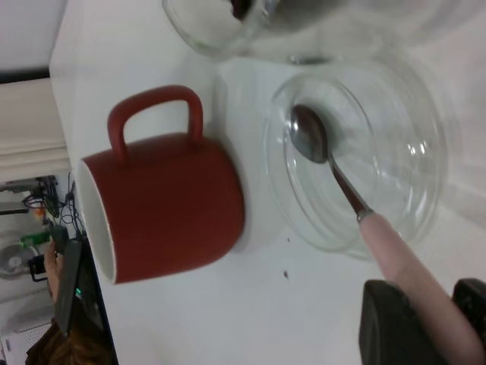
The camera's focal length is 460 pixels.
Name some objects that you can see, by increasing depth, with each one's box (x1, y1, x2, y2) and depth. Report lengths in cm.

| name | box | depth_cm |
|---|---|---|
| clear glass bowl | [264, 52, 447, 257] | 18.5 |
| red mug | [77, 86, 245, 284] | 26.7 |

